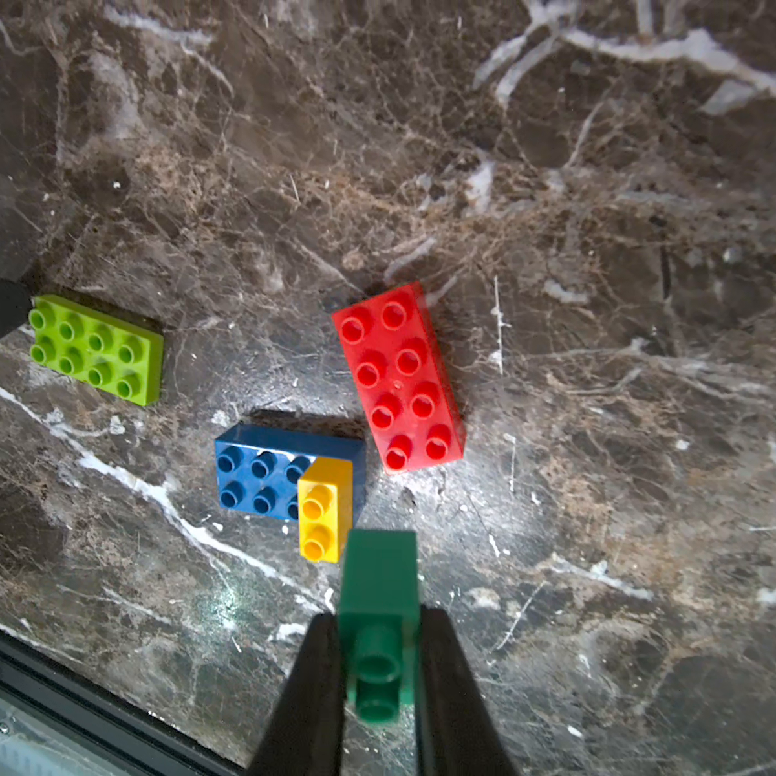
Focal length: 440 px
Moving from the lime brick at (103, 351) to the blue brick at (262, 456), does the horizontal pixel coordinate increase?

Yes

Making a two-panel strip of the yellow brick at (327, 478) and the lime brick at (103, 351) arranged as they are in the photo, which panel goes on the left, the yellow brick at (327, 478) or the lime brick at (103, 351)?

The lime brick

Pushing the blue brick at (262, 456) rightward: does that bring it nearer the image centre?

Yes

